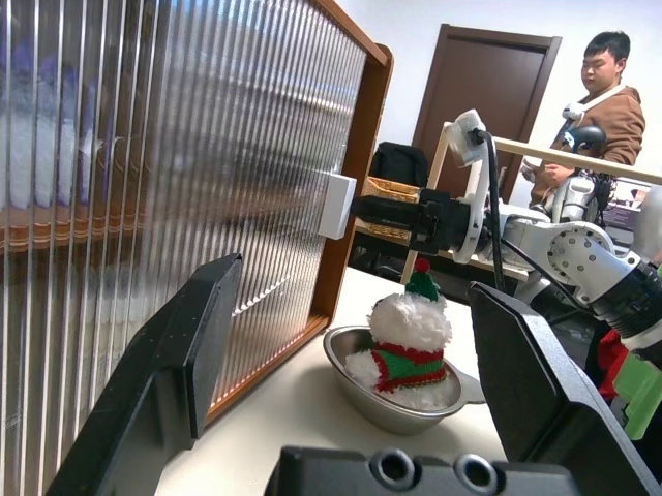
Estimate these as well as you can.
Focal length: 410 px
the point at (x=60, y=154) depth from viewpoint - 15.0 cm.
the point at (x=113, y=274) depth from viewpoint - 18.8 cm.
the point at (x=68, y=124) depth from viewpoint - 15.0 cm.
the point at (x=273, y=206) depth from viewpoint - 30.3 cm.
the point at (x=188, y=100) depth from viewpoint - 20.0 cm.
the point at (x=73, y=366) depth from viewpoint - 18.1 cm.
